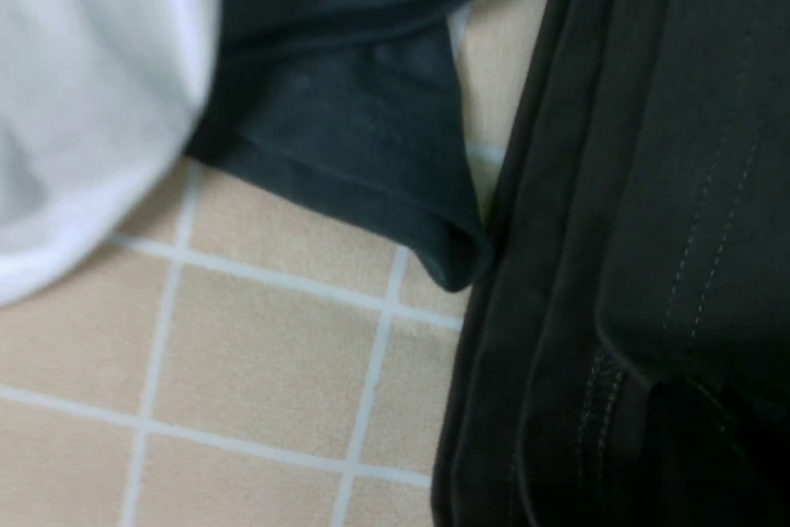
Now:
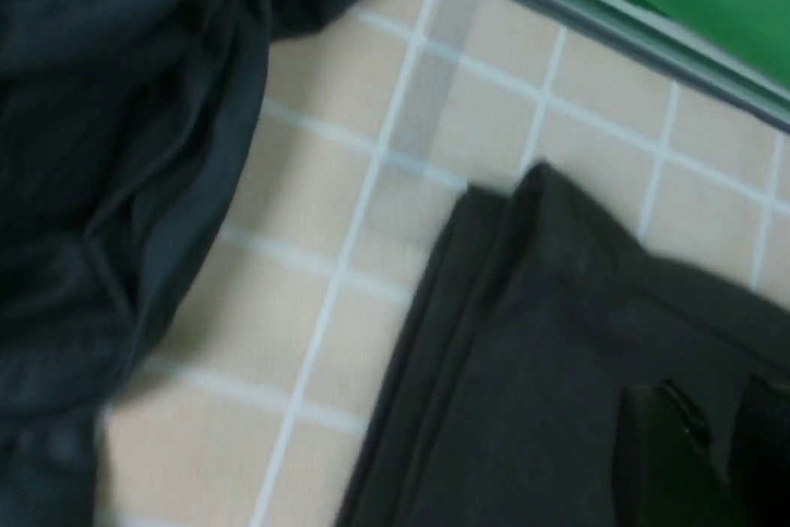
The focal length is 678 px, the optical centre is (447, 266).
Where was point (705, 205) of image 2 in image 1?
out of view
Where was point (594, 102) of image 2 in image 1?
out of view
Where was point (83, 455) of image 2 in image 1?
[452, 86]
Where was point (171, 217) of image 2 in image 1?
out of view
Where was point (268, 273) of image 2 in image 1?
out of view
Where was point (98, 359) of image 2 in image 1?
out of view
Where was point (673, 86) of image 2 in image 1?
out of view
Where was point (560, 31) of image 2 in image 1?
out of view
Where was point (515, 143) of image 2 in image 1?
out of view
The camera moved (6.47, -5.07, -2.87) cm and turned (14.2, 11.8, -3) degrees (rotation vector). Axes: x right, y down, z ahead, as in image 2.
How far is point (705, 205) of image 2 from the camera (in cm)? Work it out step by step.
Match in image 1: out of view, so can't triangulate
Depth by eye ≈ 24.2 cm
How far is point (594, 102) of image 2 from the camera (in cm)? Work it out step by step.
Match in image 1: out of view, so can't triangulate
Depth by eye ≈ 23.4 cm
